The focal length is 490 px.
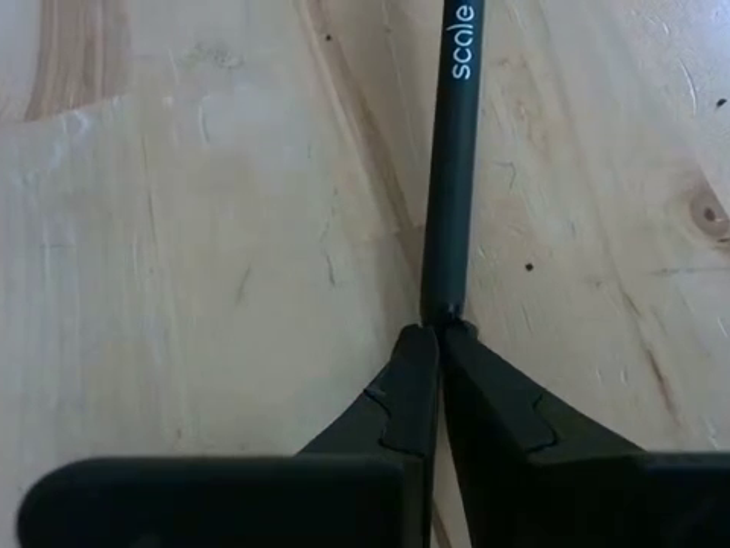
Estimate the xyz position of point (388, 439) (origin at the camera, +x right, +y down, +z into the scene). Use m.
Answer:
(0.003, 0.020, 0.061)

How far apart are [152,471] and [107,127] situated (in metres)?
0.129

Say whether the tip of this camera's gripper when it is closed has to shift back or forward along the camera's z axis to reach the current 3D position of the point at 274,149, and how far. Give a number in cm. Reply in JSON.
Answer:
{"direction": "forward", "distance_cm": 2.2}

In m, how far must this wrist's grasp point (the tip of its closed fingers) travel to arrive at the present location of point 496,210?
0.037

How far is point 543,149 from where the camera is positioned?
120 millimetres

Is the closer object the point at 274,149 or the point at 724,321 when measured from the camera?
the point at 724,321

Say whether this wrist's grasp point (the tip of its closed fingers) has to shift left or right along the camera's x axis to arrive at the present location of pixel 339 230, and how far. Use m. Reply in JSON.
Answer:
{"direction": "left", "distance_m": 0.025}

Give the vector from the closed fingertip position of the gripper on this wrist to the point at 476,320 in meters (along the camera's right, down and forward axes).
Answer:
(0.006, -0.008, 0.003)

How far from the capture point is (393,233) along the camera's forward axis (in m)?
0.120

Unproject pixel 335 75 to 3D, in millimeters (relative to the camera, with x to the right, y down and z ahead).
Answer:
(-8, -54, 134)

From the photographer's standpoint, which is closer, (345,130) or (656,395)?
(656,395)

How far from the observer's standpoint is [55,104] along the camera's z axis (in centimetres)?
14.3

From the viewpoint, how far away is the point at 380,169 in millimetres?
125

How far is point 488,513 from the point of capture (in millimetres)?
74

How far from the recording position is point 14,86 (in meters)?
0.147

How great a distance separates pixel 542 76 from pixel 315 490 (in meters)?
0.124

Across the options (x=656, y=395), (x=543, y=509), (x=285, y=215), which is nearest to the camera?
(x=543, y=509)

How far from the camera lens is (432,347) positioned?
93 millimetres

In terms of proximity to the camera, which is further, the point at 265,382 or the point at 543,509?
the point at 265,382

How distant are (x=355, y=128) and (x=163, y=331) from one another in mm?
69

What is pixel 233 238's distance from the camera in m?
0.125

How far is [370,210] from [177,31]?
0.080 meters

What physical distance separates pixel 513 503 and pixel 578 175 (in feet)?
0.273

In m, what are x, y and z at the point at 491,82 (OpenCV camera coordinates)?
(0.033, -0.050, 0.127)

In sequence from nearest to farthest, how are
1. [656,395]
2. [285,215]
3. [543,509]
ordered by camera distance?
[543,509], [656,395], [285,215]

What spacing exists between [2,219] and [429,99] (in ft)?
0.379

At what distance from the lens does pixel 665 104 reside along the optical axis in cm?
11.9
